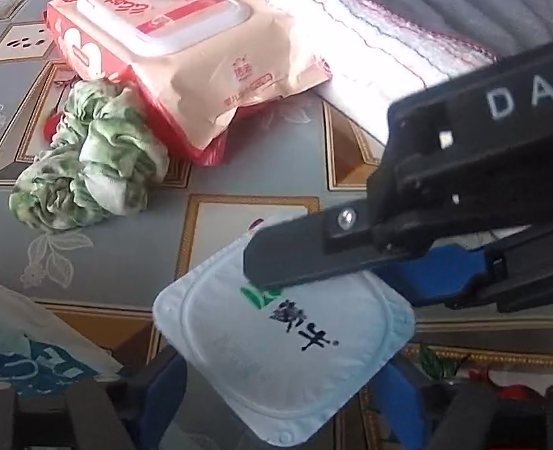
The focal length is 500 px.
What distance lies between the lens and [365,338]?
0.136 metres

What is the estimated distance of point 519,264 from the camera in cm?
15.2

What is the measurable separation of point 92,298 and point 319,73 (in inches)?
7.25

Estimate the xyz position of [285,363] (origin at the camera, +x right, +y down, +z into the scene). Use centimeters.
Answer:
(0.2, 3.7, 13.2)

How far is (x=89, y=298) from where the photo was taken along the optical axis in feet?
0.730

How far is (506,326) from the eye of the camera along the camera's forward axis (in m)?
0.210

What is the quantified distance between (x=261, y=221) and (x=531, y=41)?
0.760 feet

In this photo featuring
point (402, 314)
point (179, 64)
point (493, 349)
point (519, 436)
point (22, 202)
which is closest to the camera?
point (519, 436)

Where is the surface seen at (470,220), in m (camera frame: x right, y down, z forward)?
(0.041, -0.001, 0.100)

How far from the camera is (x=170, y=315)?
0.457ft

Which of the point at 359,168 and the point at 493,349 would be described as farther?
the point at 359,168

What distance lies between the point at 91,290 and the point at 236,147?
0.379 feet

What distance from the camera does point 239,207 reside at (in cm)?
25.8

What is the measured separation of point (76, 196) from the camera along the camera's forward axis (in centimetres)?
23.4

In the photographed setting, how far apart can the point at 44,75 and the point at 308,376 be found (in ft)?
1.047

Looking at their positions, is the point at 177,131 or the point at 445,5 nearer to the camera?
the point at 177,131

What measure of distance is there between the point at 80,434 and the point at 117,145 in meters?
0.176

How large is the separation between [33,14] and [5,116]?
162mm

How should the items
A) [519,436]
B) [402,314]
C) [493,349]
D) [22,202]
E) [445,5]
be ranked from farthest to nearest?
1. [445,5]
2. [22,202]
3. [493,349]
4. [402,314]
5. [519,436]

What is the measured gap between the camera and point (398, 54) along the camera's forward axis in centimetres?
25.6

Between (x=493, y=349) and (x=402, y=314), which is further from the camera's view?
(x=493, y=349)

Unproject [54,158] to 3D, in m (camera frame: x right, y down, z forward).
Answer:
(-0.115, -0.035, 0.242)

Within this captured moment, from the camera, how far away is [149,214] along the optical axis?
25.5 centimetres
